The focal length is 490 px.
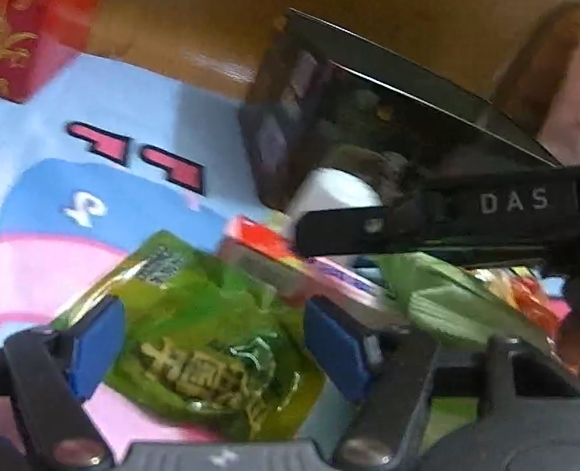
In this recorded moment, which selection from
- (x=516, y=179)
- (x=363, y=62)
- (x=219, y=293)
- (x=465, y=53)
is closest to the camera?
(x=516, y=179)

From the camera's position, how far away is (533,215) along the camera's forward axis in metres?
0.129

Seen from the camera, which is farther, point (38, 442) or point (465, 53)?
point (465, 53)

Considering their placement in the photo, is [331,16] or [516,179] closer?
[516,179]

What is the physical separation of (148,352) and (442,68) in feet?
1.203

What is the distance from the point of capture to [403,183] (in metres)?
0.262

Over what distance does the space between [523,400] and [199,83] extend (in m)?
0.320

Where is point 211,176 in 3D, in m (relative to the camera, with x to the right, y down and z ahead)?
(-0.041, -0.031, 0.252)

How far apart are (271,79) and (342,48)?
2.93 inches

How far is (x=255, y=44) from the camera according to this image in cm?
35.6

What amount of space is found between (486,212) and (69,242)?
14.7cm

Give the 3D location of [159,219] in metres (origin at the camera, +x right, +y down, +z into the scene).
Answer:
(-0.057, -0.007, 0.207)

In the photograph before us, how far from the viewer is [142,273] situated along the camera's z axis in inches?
6.65

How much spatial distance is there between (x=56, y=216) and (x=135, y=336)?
0.068 meters

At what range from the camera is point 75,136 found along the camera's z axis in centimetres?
22.4

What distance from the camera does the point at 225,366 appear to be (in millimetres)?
148

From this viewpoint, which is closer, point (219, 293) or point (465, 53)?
point (219, 293)

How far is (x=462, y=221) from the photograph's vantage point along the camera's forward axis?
0.137m

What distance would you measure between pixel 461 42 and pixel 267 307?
12.94 inches

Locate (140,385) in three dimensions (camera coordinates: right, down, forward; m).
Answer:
(-0.044, 0.047, 0.138)

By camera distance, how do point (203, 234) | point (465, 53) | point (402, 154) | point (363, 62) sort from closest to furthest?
point (203, 234) → point (402, 154) → point (363, 62) → point (465, 53)

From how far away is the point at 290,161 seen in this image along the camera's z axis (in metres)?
0.241

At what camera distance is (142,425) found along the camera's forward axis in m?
0.134
